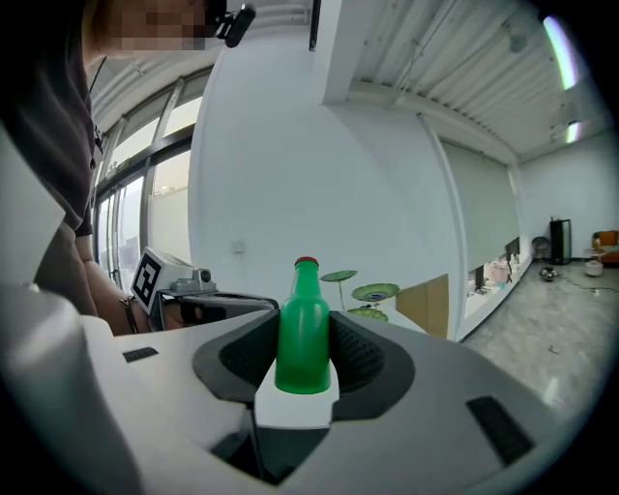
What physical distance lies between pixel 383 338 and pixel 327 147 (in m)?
1.217

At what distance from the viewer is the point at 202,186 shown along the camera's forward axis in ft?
3.050

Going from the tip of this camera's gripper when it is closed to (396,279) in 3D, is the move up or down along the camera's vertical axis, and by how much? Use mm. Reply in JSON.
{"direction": "down", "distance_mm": 237}

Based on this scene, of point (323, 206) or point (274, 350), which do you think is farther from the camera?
point (323, 206)

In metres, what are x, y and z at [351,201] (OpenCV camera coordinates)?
(0.327, -0.283, 0.983)

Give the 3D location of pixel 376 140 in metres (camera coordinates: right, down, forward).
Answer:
(0.609, -0.860, 1.023)

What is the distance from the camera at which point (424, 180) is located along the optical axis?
1036mm

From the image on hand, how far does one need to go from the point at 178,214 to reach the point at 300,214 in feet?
4.370

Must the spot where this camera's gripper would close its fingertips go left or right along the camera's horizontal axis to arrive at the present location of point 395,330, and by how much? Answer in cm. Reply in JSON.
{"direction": "right", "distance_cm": 5.2}

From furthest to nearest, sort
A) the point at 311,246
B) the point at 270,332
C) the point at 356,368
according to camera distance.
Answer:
the point at 311,246, the point at 270,332, the point at 356,368

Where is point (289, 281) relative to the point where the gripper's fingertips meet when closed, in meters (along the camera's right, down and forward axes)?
(-0.095, 0.212, 0.829)

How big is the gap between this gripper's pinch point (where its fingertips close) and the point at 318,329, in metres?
0.025

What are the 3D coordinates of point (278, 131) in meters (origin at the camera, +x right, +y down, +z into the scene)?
(-0.213, -0.863, 0.980)

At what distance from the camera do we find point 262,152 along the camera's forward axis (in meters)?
0.966

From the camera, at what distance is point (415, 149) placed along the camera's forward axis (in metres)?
1.049

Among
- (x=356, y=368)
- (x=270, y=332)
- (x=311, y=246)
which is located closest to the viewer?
(x=356, y=368)

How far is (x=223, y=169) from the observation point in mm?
945

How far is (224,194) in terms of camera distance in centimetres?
93.7

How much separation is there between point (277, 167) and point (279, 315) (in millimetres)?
1060

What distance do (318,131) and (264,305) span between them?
1280mm

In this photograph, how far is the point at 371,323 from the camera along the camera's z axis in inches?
2.80

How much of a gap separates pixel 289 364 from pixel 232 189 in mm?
1100

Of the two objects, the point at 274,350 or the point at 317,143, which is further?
the point at 317,143

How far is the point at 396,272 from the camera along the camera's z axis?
98.1 centimetres

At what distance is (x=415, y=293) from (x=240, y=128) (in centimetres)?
196.0

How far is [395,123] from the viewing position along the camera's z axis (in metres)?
1.050

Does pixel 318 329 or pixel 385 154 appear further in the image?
pixel 385 154
